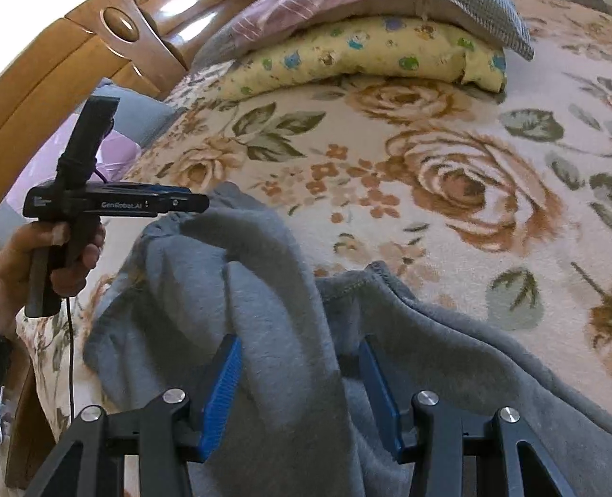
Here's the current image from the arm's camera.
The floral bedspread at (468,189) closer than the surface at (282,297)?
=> no
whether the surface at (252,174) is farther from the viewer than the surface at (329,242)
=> yes
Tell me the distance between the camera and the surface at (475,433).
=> 6.0cm
